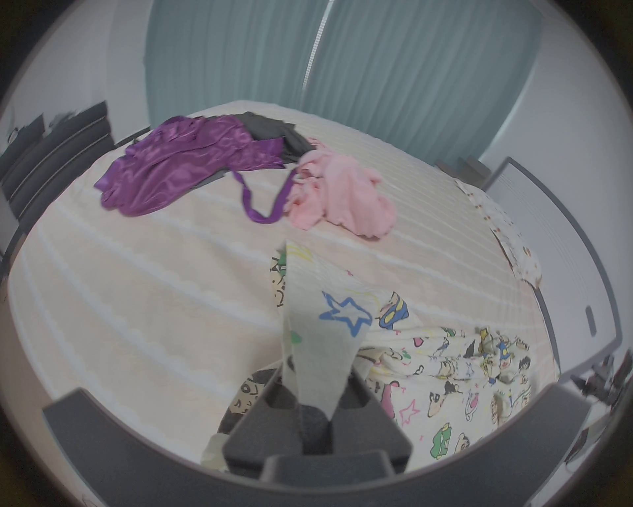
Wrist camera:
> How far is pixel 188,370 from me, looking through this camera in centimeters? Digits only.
12
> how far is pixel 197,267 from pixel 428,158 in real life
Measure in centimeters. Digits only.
182
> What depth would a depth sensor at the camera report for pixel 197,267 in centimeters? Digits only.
18
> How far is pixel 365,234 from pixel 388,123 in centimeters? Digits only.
139
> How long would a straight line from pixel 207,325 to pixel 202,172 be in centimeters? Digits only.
27
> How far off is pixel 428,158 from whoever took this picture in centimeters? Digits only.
126
